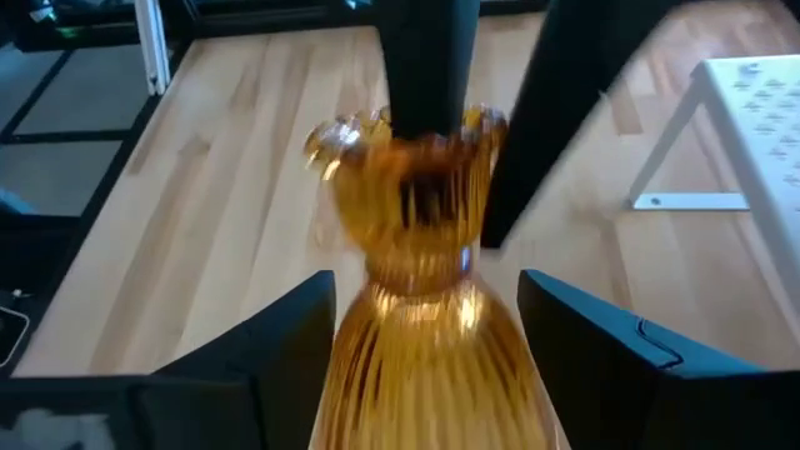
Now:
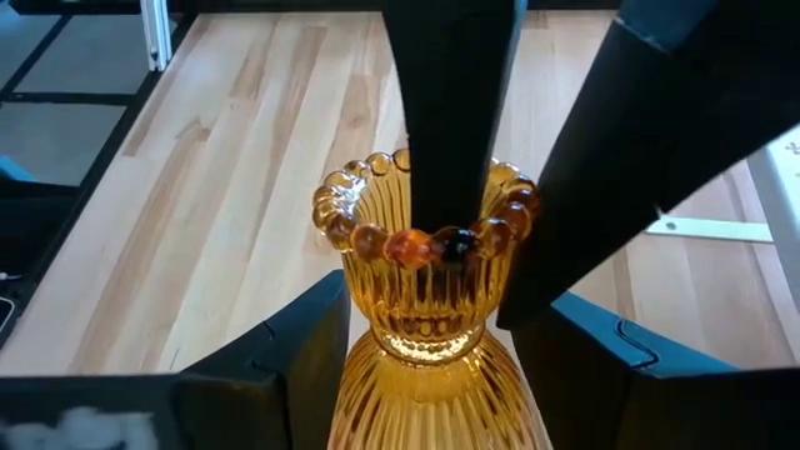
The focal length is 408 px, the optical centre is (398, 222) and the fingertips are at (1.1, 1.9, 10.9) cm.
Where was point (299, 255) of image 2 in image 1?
[302, 253]
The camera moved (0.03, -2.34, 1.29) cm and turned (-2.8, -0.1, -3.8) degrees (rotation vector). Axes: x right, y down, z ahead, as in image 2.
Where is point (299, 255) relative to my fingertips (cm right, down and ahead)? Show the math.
Match in image 1: (302, 253)
Lens distortion: small
Corrected for the turn = (302, 253) rotated by (2.8, 0.1, 3.8) degrees = (302, 227)
Parallax in y = 227 - 255 = -28 px
Pixels from centre = 227 - 222 = 5 px
Depth = (focal length × move down - pixels from centre × move ahead) / parallax = (408 × (-2.34) - 5 × 1.29) / (-28) = (-954.72 - 6.45) / (-28) = -961.17 / (-28) = 34.3 cm
Right of the camera = (x - centre x) × depth / focal length = (299 - 398) × 34.3 / 408 = -8.3 cm
Down from the camera = (y - centre y) × depth / focal length = (255 - 222) × 34.3 / 408 = 2.8 cm
Offset = (right, down, depth) - fingertips = (-8.3, 2.8, 34.3) - (1.1, 1.9, 10.9) = (-9.4, 0.9, 23.4) cm
Would the fingertips close on that exact spot? no
